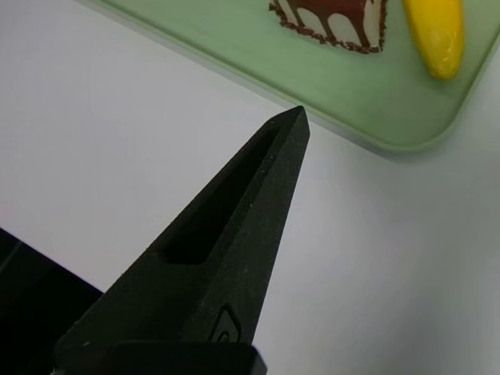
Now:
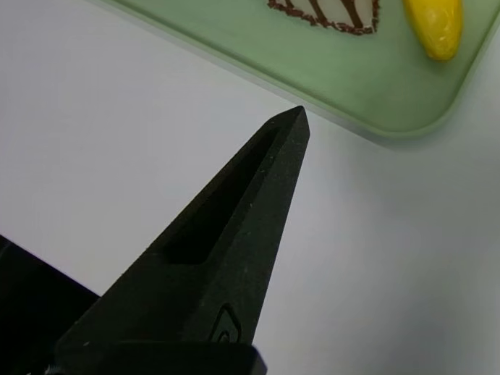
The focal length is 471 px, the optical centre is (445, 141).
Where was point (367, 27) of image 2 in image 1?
[374, 46]
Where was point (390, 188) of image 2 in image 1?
[393, 199]
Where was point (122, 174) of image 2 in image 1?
[137, 182]
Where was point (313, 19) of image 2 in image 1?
[323, 38]
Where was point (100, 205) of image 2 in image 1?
[115, 211]
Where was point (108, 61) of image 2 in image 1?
[125, 74]
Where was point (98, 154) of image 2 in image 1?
[114, 163]
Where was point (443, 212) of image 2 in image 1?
[443, 223]
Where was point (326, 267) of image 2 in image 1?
[331, 274]
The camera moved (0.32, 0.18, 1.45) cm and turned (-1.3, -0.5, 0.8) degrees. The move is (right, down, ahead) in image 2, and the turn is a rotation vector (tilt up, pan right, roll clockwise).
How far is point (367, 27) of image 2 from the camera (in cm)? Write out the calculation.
In image 1: (374, 46)
Lens distortion: small
Corrected for the turn = (374, 46) rotated by (1.3, 0.5, -0.8) degrees = (376, 36)
Disparity in x = 376 - 367 = 9 px, too small to triangulate
Depth ≈ 26.1 cm
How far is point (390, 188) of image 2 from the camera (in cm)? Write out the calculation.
In image 1: (393, 199)
Lens distortion: small
Corrected for the turn = (393, 199) rotated by (1.3, 0.5, -0.8) degrees = (398, 189)
Disparity in x = 398 - 390 = 8 px, too small to triangulate
Depth ≈ 25.1 cm
